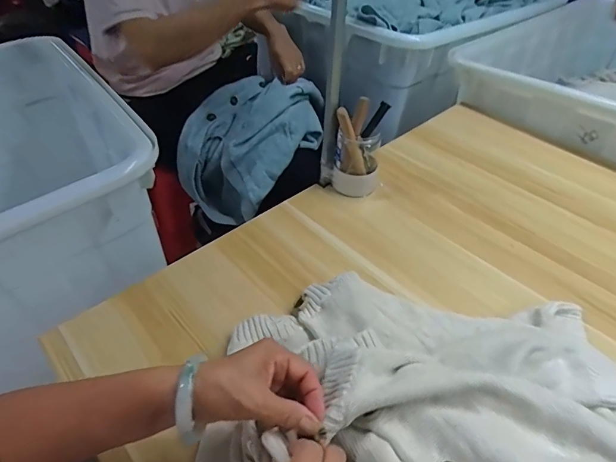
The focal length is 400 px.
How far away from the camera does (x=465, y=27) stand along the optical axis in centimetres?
108.1

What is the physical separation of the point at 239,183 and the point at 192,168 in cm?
12.6

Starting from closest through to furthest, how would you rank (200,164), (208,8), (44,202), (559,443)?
(559,443)
(44,202)
(208,8)
(200,164)

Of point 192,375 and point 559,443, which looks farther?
point 559,443

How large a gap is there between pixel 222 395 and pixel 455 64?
3.050ft

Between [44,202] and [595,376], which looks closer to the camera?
[595,376]

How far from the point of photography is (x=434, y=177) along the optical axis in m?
0.775

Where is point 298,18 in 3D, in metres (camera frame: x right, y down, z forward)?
(-0.027, -0.602, 1.125)

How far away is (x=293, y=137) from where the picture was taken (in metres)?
1.024

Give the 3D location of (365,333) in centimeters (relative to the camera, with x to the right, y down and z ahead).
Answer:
(6.7, 11.8, 46.0)

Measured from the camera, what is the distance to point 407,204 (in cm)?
70.8

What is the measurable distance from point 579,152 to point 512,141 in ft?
0.469

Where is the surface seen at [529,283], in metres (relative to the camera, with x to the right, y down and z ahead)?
(0.342, 0.081, 0.612)

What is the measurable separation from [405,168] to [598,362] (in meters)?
0.440

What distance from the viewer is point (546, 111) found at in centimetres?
88.0

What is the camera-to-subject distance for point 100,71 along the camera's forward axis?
1018 mm

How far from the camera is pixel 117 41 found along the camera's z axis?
87.9 cm

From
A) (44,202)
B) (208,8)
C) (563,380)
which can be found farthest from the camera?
(208,8)

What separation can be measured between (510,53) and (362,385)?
45.12 inches

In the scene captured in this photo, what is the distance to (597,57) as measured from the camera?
4.746 ft

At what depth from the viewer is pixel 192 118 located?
1.029 meters

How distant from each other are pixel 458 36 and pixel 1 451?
3.947 feet

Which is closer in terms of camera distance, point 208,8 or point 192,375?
point 192,375
